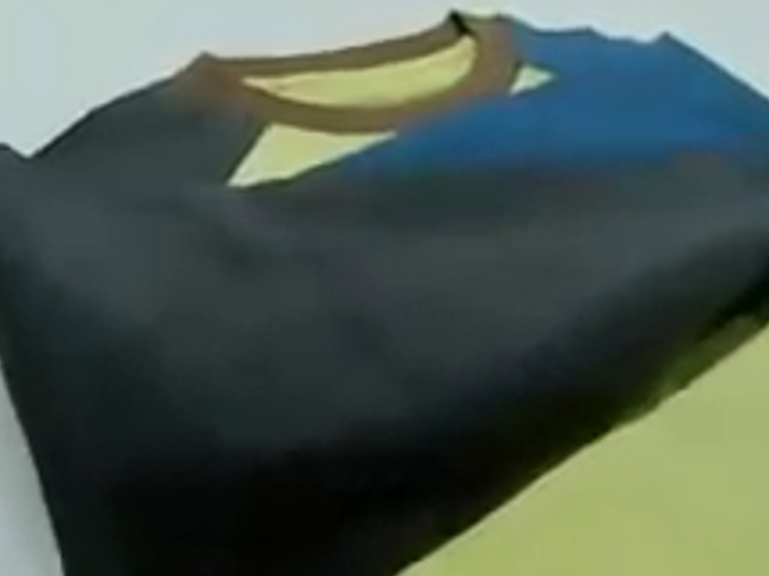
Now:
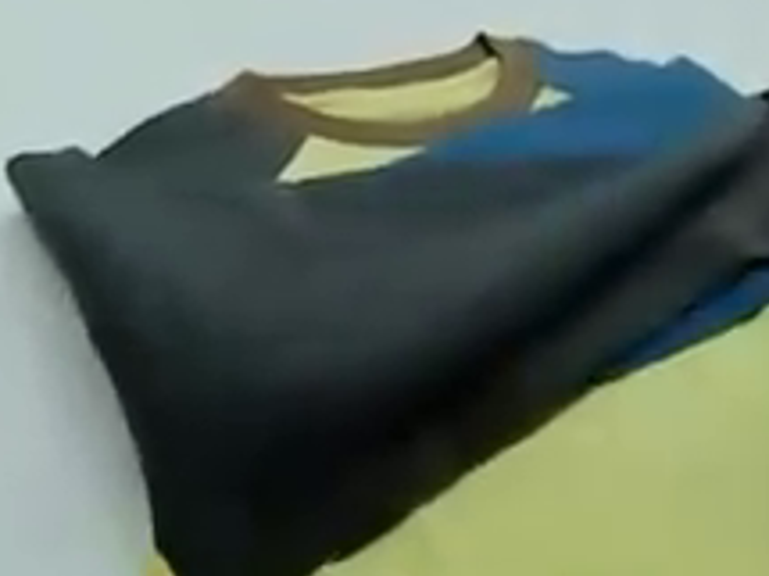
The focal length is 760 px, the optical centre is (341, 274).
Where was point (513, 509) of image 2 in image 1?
[508, 545]
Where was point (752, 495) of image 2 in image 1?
[768, 516]
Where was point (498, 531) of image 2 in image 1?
[493, 571]
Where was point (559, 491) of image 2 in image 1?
[559, 522]
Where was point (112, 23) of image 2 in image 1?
[65, 7]
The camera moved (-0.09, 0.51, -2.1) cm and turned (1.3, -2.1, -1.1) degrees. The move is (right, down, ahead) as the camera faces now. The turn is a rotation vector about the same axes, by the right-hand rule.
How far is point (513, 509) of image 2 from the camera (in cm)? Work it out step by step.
In image 1: (508, 545)
Lens distortion: too large to triangulate
Depth ~ 15.6 cm
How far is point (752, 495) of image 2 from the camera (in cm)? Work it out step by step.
In image 1: (768, 516)
Lens distortion: too large to triangulate
Depth ~ 16.0 cm
